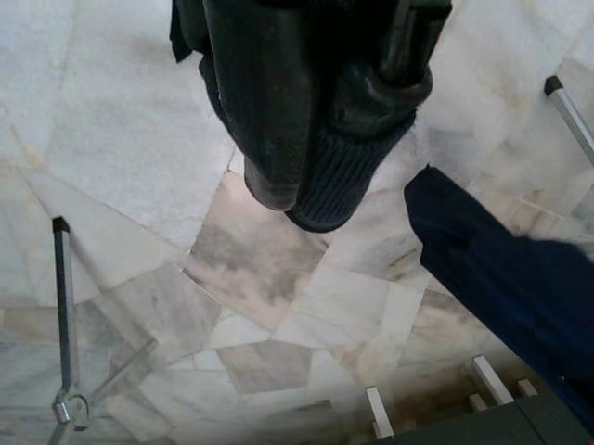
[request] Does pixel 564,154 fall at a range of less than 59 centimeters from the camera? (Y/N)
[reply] N
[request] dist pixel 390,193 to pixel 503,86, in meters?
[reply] Looks like 0.318 meters.
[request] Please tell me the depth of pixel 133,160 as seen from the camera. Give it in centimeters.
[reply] Looks like 73.6 centimeters.
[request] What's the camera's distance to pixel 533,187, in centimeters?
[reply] 92.7 centimeters.
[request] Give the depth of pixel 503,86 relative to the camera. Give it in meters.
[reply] Roughly 0.772 meters from the viewpoint.
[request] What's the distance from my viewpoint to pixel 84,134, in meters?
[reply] Its depth is about 0.695 meters.
